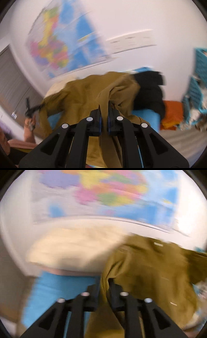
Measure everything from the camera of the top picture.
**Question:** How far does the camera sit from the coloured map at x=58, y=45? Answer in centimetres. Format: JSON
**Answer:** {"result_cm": 48.6}

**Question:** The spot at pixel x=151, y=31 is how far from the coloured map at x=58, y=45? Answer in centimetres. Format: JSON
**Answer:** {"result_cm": 62.1}

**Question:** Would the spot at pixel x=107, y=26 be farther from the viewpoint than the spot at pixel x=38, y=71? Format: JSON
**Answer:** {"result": false}

